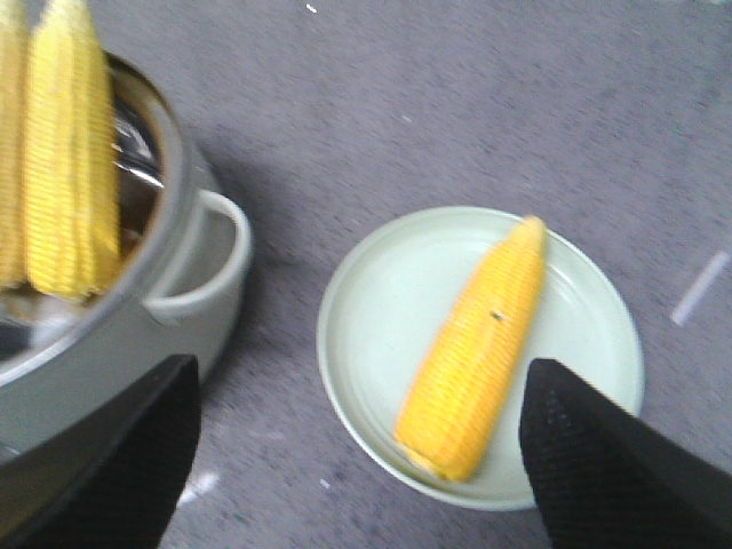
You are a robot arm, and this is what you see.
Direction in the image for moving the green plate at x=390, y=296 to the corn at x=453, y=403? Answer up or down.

down

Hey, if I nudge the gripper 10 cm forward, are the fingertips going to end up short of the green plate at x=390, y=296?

yes

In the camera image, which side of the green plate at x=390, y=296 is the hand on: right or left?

left

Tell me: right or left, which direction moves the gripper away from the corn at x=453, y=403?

left

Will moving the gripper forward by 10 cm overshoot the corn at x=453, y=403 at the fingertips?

no

